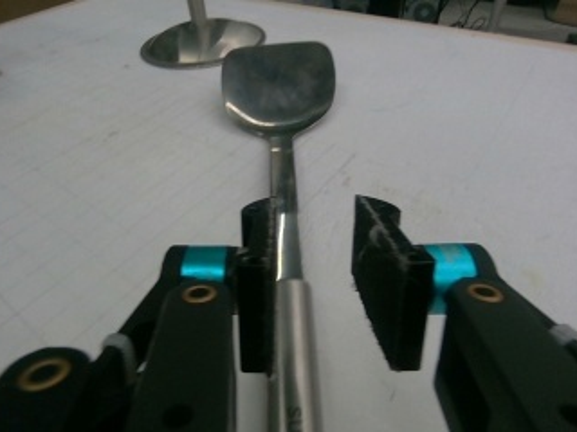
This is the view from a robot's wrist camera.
Seen from the camera, the spot at pixel (54, 171) lies at a depth of 28.5 cm.
Seen from the camera, the spatula at (282, 135) lies at a depth of 29.7 cm.
Seen from the camera, the spot at pixel (514, 125) lies at a depth of 30.0 cm.
Seen from the camera, the spot at pixel (413, 355) lies at a depth of 8.0 cm.
